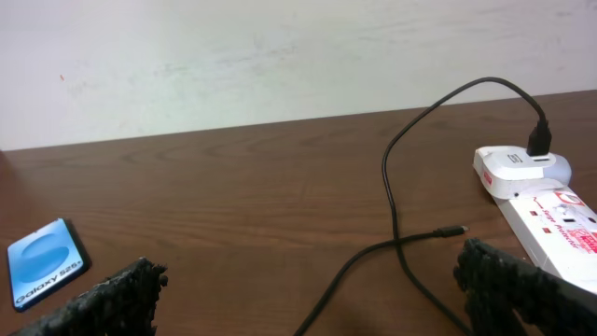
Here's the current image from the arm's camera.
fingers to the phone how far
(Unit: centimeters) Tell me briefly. My estimate: 43.0 cm.
